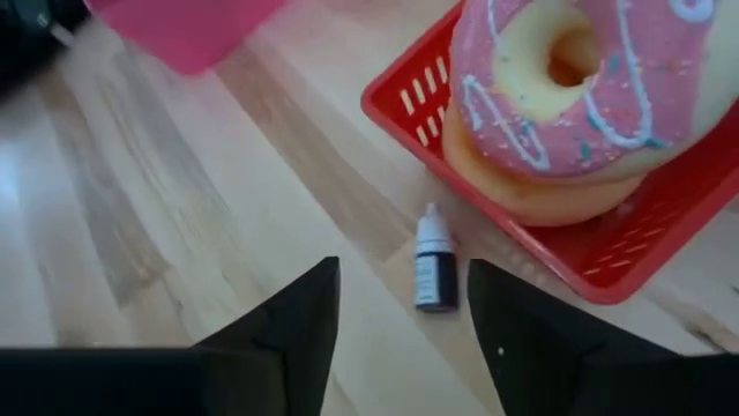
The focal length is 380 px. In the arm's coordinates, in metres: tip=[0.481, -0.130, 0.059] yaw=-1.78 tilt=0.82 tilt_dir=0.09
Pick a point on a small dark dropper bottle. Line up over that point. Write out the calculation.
Small dark dropper bottle: at (435, 274)
Where the gripper would land: (433, 304)
Gap right in the picture ≈ 0.003 m
Gap up in the picture ≈ 0.012 m
Picture right, in the arm's axes = (cos(yaw), sin(yaw)) = (cos(-1.78), sin(-1.78)) = (-0.208, -0.978)
Picture up, in the arm's axes = (-sin(yaw), cos(yaw)) = (0.978, -0.208)
Move = gap right × picture right + gap up × picture up = 0.003 × (-0.208, -0.978) + 0.012 × (0.978, -0.208) = (0.011, -0.005) m
Goal = tip + move = (0.481, -0.130) + (0.011, -0.005) = (0.492, -0.135) m
Length of the move = √(0.011² + (-0.005)²) = 0.012 m
Lined up already (within 0.02 m)? 0.012 < 0.02, so yes
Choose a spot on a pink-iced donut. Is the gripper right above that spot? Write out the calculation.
Pink-iced donut: at (573, 98)
Where the gripper would land: (433, 304)
Gap right in the picture ≈ 0.054 m
Gap up in the picture ≈ 0.048 m
Picture right, in the arm's axes = (cos(yaw), sin(yaw)) = (cos(-1.78), sin(-1.78)) = (-0.208, -0.978)
Picture up, in the arm's axes = (-sin(yaw), cos(yaw)) = (0.978, -0.208)
Move = gap right × picture right + gap up × picture up = 0.054 × (-0.208, -0.978) + 0.048 × (0.978, -0.208) = (0.036, -0.063) m
Goal = tip + move = (0.481, -0.130) + (0.036, -0.063) = (0.517, -0.193) m
Length of the move = √(0.036² + (-0.063)²) = 0.073 m
Lined up (within 0.02 m)? 0.073 ≥ 0.02, so no
